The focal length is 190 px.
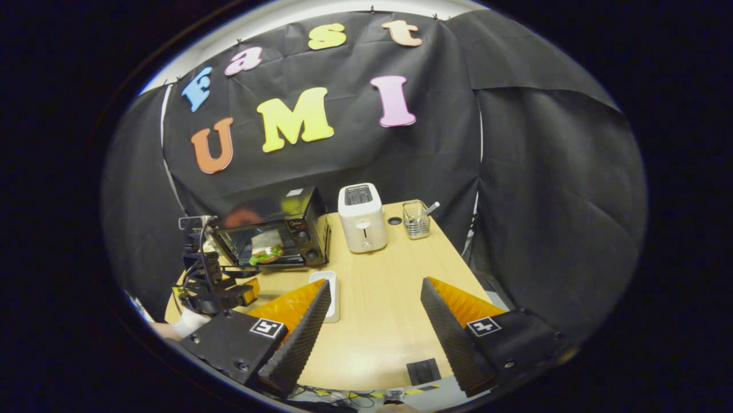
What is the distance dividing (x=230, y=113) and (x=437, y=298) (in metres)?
1.098

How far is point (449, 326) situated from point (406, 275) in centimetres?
38.4

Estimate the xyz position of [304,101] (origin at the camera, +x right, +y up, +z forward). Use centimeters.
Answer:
(-28.8, 55.2, 64.7)

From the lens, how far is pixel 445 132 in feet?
2.403

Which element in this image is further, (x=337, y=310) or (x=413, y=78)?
(x=413, y=78)

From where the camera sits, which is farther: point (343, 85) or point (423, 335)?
point (343, 85)

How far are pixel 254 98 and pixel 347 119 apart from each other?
511 millimetres

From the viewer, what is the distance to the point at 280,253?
0.497 m

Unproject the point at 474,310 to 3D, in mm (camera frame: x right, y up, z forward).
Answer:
(63, -66, 80)

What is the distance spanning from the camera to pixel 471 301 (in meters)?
0.090

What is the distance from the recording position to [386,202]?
883 millimetres

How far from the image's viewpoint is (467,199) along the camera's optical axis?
0.898 m

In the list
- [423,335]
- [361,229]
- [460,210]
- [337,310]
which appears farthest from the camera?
[460,210]

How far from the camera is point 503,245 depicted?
2.291 ft

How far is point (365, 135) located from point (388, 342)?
2.672 feet

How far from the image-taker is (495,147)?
639 millimetres

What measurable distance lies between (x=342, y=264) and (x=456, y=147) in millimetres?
758

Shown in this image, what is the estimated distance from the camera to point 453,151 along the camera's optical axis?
2.522 feet

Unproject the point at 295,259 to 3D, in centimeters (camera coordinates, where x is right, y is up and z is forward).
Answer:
(-21.7, -16.4, 49.9)

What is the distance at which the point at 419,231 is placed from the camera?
0.543 m

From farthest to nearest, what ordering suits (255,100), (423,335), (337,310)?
1. (255,100)
2. (337,310)
3. (423,335)

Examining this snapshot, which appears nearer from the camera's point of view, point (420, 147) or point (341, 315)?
point (341, 315)
